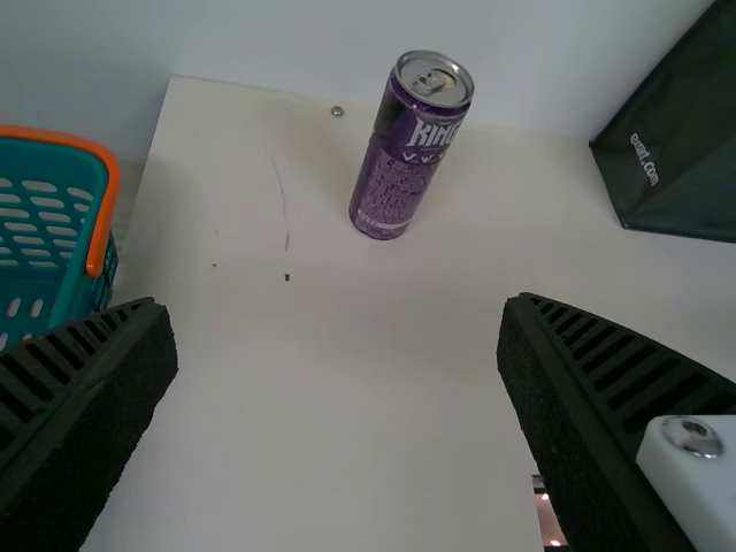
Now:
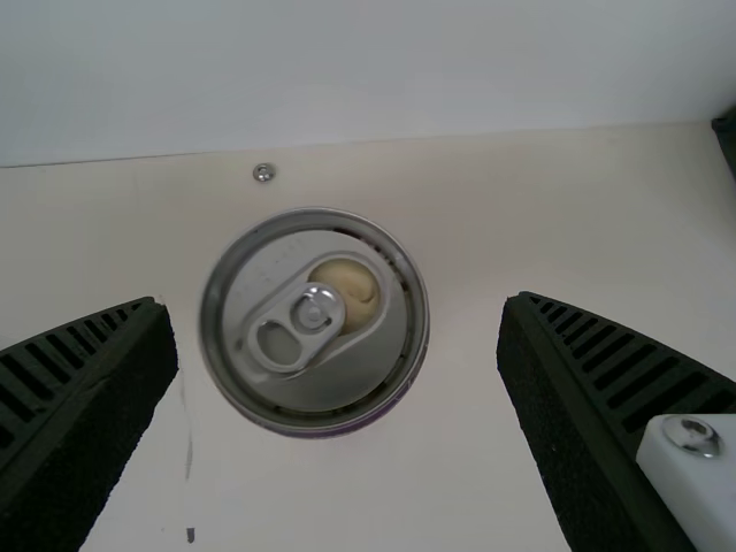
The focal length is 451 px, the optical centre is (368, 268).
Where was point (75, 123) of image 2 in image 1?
[240, 53]
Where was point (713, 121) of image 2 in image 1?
[590, 142]
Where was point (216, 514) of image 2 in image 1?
[301, 270]
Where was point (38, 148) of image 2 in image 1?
[206, 66]
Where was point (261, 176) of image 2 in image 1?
[336, 112]
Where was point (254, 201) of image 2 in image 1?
[330, 124]
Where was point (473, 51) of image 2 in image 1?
[468, 60]
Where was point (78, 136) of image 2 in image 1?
[235, 63]
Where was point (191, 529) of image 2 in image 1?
[285, 275]
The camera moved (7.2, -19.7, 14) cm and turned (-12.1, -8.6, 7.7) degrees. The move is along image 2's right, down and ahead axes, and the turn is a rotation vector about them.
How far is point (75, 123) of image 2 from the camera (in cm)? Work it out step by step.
Match in image 1: (240, 53)
Lens distortion: small
Without the rotation = (240, 53) rotated by (12.1, 8.6, -7.7) degrees = (262, -50)
Parallax in x = 262 - 75 = 187 px
Pixels from centre = 262 - 368 = -106 px
Depth = (focal length · move right - pixels from centre · move ahead) / parallax = (451 · 7.2 - (-106) · 14) / 187 = (3247.2 - (-1484)) / 187 = 4731.2 / 187 = 25.3 cm
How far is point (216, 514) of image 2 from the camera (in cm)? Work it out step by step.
Match in image 1: (301, 270)
Lens distortion: small
Without the rotation = (301, 270) rotated by (12.1, 8.6, -7.7) degrees = (363, 179)
Parallax in y = 179 - 514 = -335 px
Pixels from centre = 179 - 268 = -89 px
Depth = (focal length · move down - pixels from centre · move ahead) / parallax = (451 · (-19.7) - (-89) · 14) / (-335) = (-8884.7 - (-1246)) / (-335) = -7638.7 / (-335) = 22.8 cm
